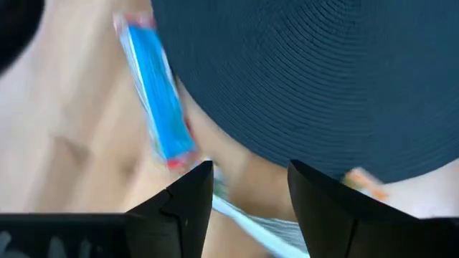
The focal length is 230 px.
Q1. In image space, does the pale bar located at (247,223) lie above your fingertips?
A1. no

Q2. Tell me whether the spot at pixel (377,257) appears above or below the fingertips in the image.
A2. below

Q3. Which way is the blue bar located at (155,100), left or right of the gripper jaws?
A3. left

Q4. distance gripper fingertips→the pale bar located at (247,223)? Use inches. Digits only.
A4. 5

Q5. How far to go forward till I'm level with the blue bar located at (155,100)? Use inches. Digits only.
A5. 4

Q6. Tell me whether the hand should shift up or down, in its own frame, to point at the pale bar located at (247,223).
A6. down

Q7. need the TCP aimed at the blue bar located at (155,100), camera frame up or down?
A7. up

